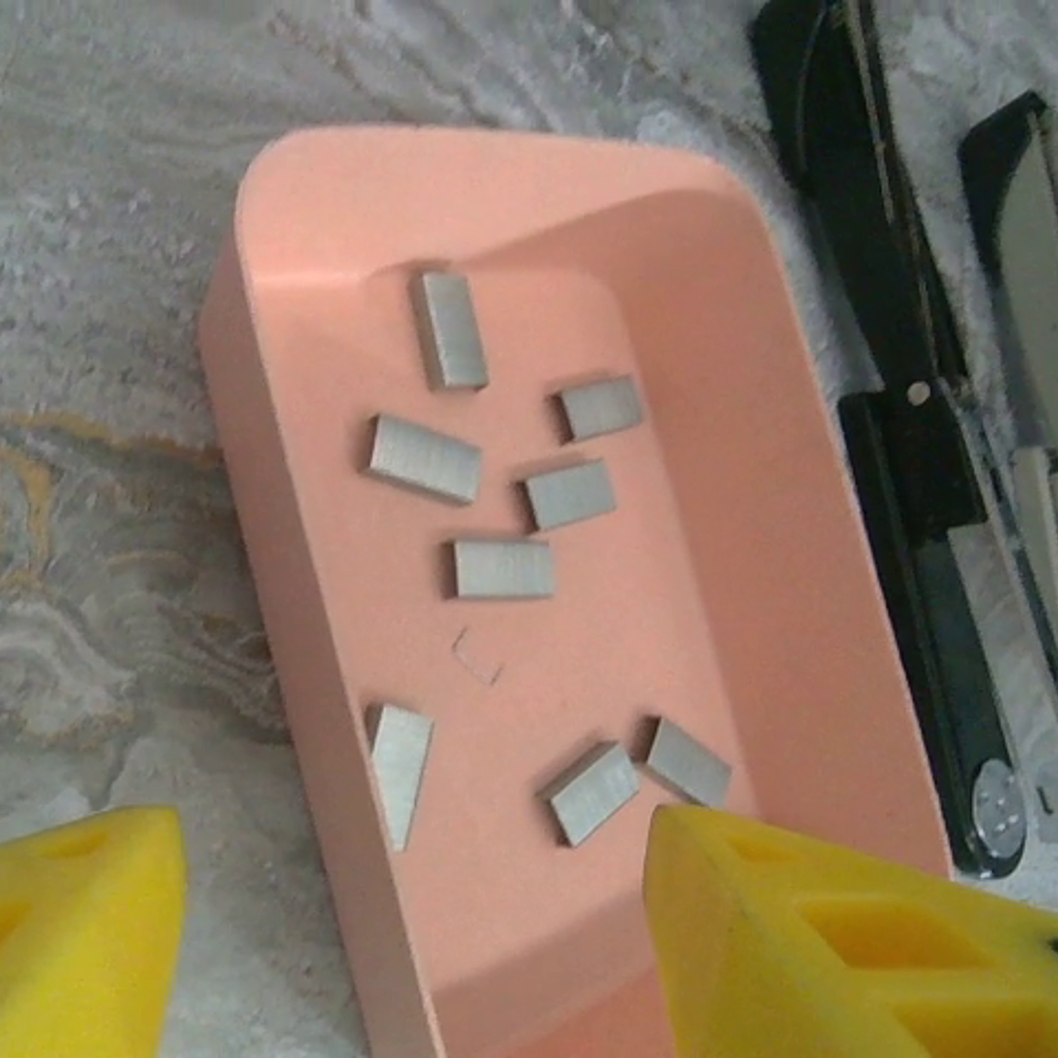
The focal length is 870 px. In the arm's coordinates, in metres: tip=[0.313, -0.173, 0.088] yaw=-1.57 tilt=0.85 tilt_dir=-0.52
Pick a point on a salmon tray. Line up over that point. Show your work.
Salmon tray: at (790, 441)
Going straight down, the gripper lands at: (213, 817)
Error right in the picture ≈ 0.119 m
Error up in the picture ≈ 0.081 m
Picture right, in the arm's axes = (cos(yaw), sin(yaw)) = (cos(-1.57), sin(-1.57)) = (0.001, -1.000)
Picture up, in the arm's axes = (-sin(yaw), cos(yaw)) = (1.000, 0.001)
Move = error right × picture right + error up × picture up = 0.119 × (0.001, -1.000) + 0.081 × (1.000, 0.001) = (0.081, -0.119) m
New position = tip + move = (0.313, -0.173) + (0.081, -0.119) = (0.394, -0.292) m
Length of the move = √(0.081² + (-0.119)²) = 0.144 m
Lined up before moving (within 0.02 m)? 0.144 ≥ 0.02, so no
